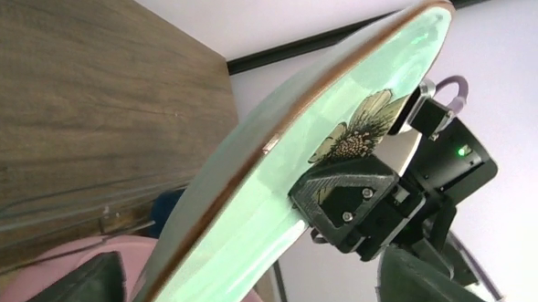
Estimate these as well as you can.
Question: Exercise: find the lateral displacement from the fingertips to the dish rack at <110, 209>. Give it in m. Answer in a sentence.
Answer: The lateral shift required before the jaws line up with the dish rack at <110, 209> is 0.147 m left.

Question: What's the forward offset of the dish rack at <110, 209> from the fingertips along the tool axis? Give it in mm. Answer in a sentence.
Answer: Along the tool axis, the dish rack at <110, 209> sits beyond the tool tip by 239 mm.

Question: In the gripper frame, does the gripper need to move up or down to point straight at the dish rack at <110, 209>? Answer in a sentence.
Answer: To aim directly at the dish rack at <110, 209>, the end effector must shift, in its own frame, down.

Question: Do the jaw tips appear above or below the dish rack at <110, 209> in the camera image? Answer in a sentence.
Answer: The jaw tips appear below the dish rack at <110, 209> in the camera image.

